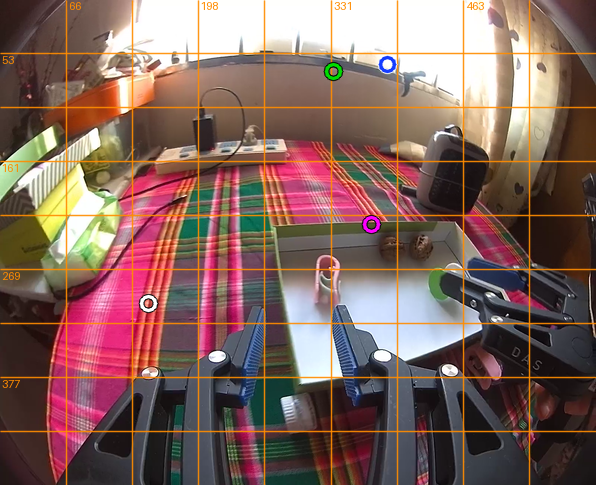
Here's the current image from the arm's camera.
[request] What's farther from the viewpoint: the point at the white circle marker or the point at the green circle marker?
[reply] The point at the green circle marker
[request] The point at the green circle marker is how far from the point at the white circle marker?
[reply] 60.1 centimetres
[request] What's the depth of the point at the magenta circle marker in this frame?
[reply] 23.2 centimetres
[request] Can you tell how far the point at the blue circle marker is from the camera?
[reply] 42.8 centimetres
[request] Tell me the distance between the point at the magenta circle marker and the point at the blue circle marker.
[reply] 54.3 centimetres
